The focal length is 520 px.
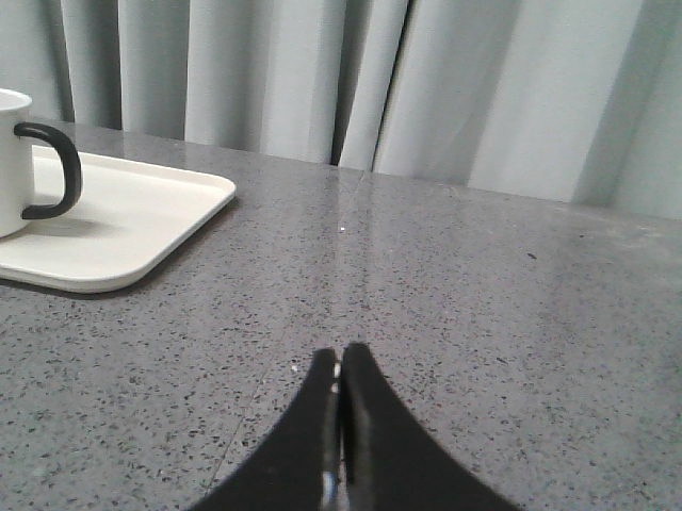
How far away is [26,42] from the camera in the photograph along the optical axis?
2.120 feet

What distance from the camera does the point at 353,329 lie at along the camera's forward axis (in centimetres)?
30.4

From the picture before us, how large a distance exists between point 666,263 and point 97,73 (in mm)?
668

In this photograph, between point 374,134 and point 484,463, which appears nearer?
point 484,463

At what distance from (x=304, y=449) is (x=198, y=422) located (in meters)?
0.166

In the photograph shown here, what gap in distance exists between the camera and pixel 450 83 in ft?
1.946

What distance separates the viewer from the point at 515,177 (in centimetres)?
62.4

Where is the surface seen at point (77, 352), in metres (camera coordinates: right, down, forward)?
(-0.126, 0.053, 0.257)

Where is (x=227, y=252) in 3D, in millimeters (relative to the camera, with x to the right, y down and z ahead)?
(-80, 7, 378)

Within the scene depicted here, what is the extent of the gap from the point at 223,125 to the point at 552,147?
1.292 ft

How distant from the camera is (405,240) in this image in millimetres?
442

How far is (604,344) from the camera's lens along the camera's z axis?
1.065ft

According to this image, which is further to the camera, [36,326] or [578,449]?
[36,326]

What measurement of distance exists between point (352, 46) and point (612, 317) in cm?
40.8

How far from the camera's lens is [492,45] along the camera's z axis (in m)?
0.579

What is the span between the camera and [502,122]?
1.996ft

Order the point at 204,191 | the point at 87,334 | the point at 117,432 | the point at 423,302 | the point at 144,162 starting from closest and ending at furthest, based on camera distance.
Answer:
the point at 117,432 < the point at 87,334 < the point at 423,302 < the point at 204,191 < the point at 144,162
